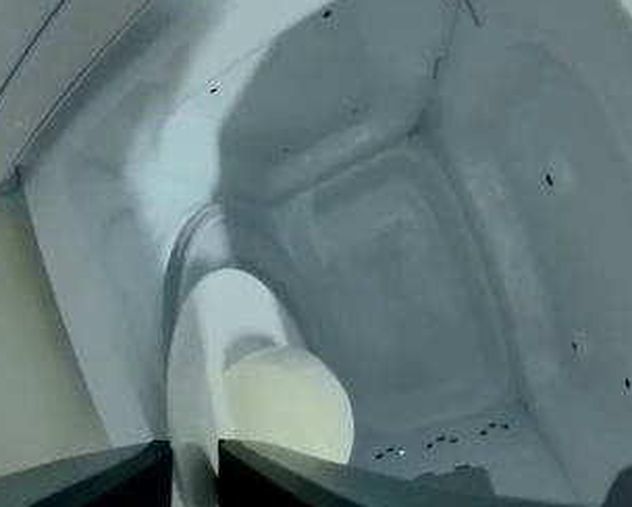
measured depth of pixel <75, 304>: 96 millimetres
pixel <102, 273> vs pixel <344, 285> closest: Pixel <102, 273>
depth excess of pixel <383, 275> over pixel <273, 464>: 258 millimetres
